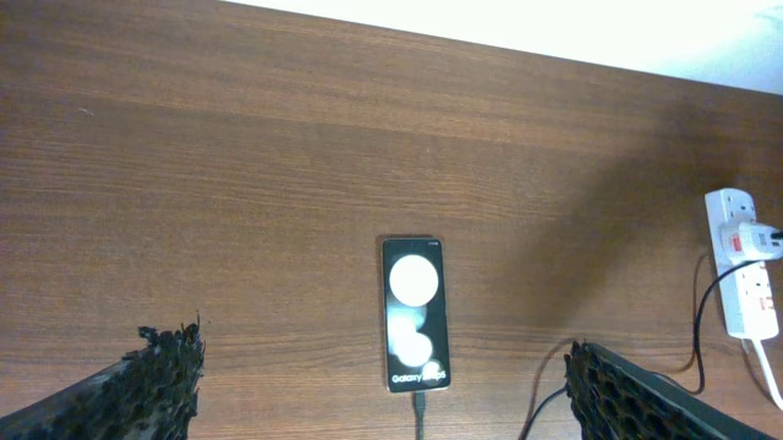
1. Provide the 3D position vector of the socket in the camera's frame, axes x forward, y right, z down, in centimetres.
(53.1, 47.9, 9.6)
2. Tell me the x, y and z of the phone as seen from the camera, in centimetres, with x forward, y right, z down.
(44.7, 2.5, 7.7)
